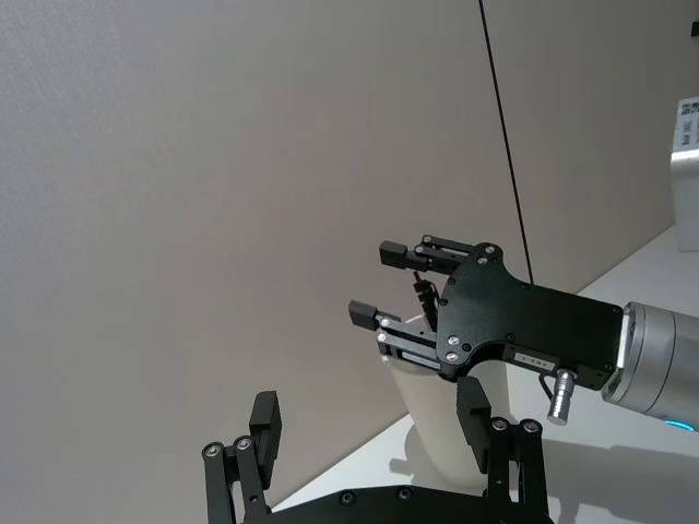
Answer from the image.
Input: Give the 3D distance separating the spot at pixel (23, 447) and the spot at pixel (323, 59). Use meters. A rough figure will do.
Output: 0.33m
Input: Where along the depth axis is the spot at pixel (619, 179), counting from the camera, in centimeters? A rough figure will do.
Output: 54cm
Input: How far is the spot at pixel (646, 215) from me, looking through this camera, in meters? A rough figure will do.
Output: 0.58m
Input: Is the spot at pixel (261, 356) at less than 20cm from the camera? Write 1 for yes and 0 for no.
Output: 0
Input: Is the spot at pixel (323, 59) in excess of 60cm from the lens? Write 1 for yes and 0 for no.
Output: 0
